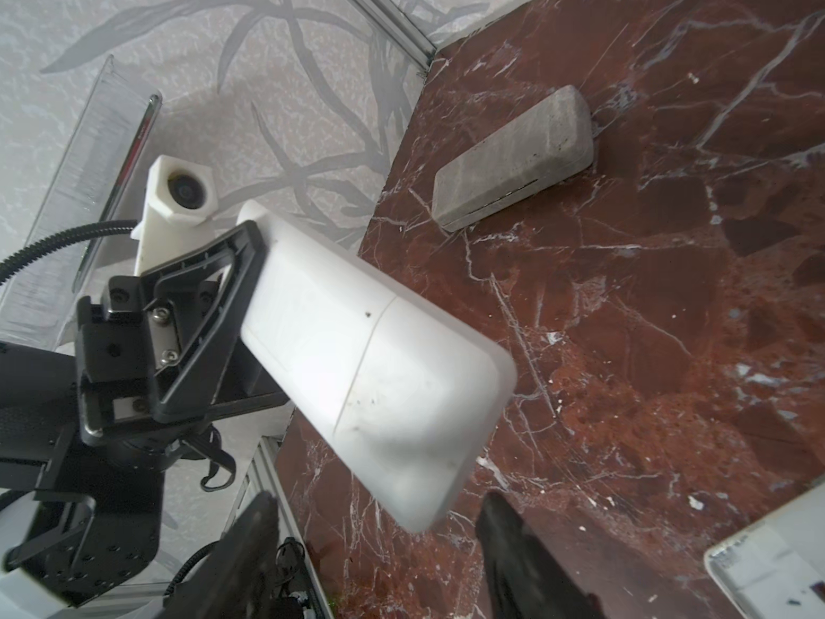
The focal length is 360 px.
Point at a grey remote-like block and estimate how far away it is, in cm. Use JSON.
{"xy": [511, 164], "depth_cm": 33.2}
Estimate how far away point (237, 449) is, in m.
0.67
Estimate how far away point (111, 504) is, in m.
0.22
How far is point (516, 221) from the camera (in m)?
0.35
